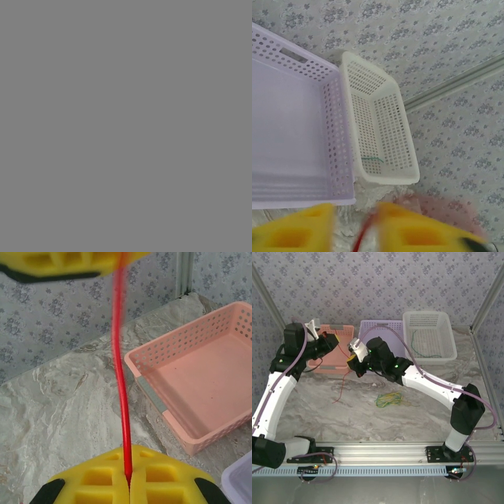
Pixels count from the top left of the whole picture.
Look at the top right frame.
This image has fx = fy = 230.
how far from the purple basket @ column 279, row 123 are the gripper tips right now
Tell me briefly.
My estimate: 43.1 cm.
